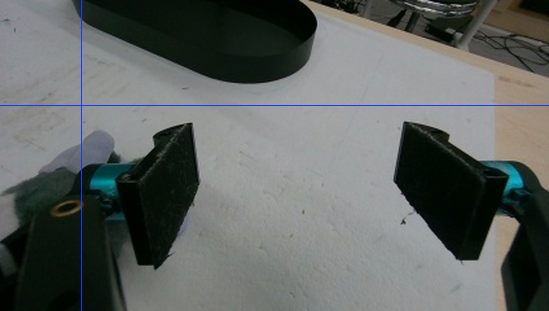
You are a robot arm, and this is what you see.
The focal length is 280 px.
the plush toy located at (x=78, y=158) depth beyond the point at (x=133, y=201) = 6.0 centimetres.
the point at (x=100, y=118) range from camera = 22.1 centimetres.
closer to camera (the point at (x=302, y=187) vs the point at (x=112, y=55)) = The point at (x=302, y=187).
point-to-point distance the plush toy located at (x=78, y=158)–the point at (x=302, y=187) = 13.2 centimetres.
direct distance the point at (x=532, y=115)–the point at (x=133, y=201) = 36.1 centimetres.
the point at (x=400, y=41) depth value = 35.2 centimetres.
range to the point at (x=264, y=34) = 32.6 centimetres.
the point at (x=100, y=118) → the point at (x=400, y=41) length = 34.5 centimetres.
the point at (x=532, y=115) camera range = 27.6 centimetres.
